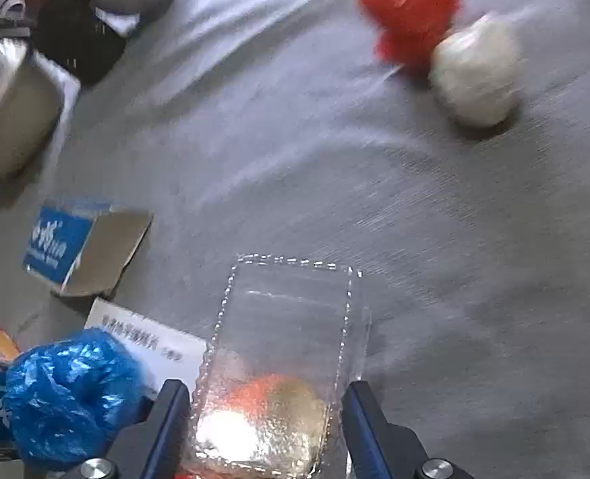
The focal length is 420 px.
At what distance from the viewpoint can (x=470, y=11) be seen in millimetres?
210

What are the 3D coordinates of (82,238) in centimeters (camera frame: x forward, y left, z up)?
(22.0, 12.4, 0.2)

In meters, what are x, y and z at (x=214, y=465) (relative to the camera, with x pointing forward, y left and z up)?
(0.107, 0.023, -0.066)

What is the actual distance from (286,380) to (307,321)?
2.0 cm

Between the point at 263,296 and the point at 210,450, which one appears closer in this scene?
the point at 210,450

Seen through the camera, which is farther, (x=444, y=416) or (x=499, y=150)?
(x=499, y=150)

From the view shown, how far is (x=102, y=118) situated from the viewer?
0.345 meters

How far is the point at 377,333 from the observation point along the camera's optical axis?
166 millimetres

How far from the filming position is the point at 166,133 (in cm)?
28.4

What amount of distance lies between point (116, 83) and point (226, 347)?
341 millimetres

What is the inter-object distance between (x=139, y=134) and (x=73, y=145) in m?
0.106

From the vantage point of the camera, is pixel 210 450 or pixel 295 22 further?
pixel 295 22

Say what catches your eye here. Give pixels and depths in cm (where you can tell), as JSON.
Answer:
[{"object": "clear clamshell", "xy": [281, 399]}, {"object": "red wad", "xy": [409, 7], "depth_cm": 17.7}]

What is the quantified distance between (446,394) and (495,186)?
91 mm

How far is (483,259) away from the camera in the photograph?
0.518ft

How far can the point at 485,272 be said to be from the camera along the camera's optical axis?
155 millimetres

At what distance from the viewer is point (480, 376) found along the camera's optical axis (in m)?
0.140

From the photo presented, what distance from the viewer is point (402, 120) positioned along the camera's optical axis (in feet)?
0.660
